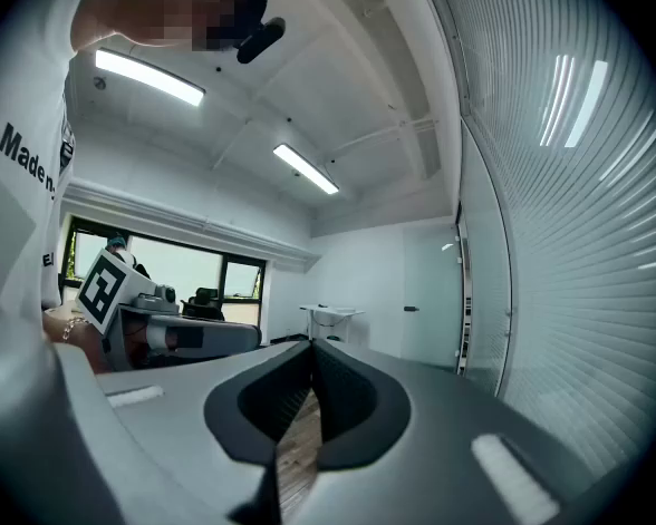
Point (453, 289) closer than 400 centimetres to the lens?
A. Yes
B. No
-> A
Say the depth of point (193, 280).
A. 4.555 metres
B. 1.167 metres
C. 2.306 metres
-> C
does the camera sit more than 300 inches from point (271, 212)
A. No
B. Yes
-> A
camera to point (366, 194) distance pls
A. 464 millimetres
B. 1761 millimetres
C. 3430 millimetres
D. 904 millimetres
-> C
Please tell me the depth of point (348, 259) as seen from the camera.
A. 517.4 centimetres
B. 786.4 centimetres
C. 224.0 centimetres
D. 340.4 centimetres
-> D
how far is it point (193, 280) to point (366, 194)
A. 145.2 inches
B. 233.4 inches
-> A
